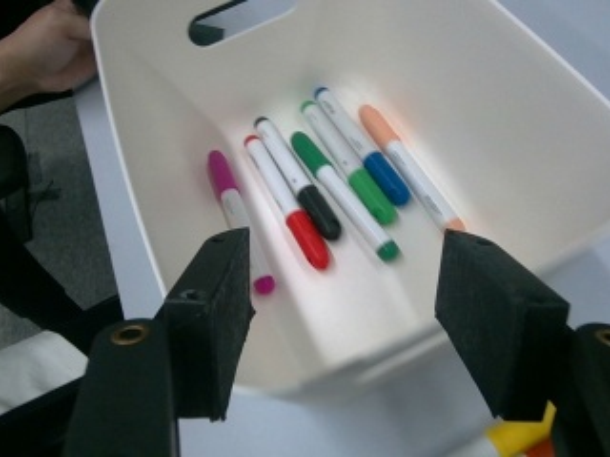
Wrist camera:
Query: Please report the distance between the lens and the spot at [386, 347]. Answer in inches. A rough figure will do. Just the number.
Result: 5
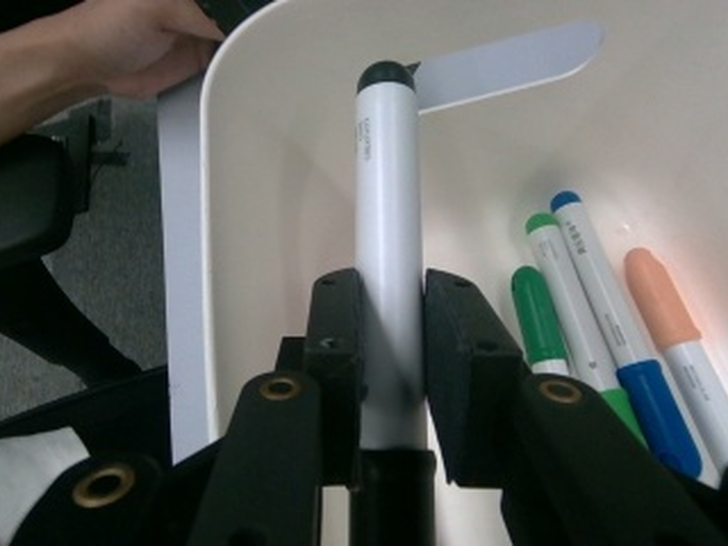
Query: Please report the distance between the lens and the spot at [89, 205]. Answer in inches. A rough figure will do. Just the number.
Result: 46
